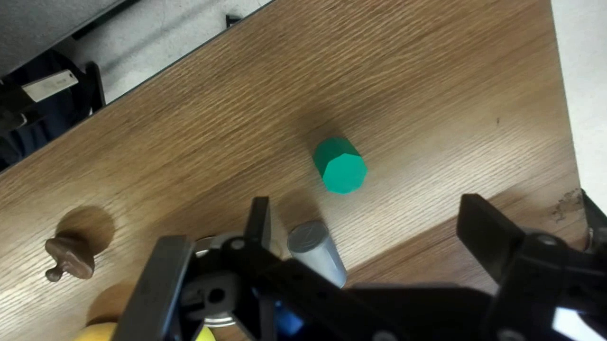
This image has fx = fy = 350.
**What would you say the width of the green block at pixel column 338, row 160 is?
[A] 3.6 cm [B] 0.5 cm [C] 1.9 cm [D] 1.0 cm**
[A]

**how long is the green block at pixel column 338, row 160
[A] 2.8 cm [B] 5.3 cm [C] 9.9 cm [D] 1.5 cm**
[B]

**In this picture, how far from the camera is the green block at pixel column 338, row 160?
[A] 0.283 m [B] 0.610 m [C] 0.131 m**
[A]

